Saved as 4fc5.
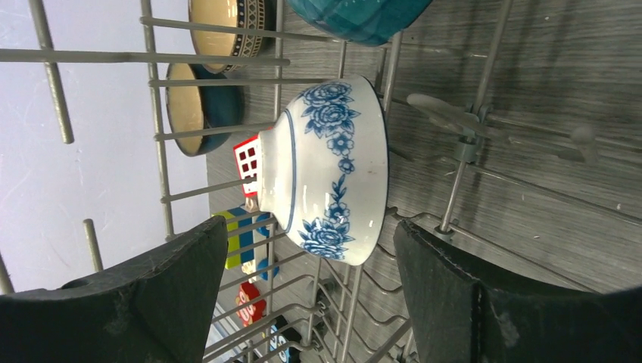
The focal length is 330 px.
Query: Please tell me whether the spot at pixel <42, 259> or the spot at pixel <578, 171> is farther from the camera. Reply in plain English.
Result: The spot at pixel <42, 259> is farther.
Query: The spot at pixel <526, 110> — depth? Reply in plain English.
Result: Close to 184 millimetres.
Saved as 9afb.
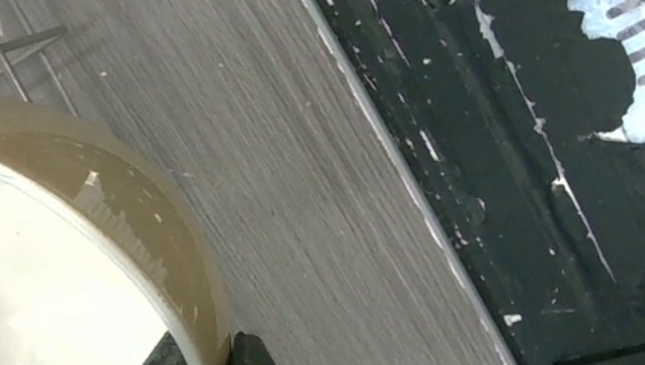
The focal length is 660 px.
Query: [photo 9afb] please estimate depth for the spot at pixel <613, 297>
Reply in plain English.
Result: Around 352 millimetres.
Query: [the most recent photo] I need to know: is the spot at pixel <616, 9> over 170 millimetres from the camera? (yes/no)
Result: yes
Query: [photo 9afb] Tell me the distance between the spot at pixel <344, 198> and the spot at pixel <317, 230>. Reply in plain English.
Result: The distance is about 27 millimetres.
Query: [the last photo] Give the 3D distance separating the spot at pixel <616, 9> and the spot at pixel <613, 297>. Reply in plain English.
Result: They're about 140 millimetres apart.
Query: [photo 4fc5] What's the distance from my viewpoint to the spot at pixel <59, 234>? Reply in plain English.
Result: 518 millimetres.
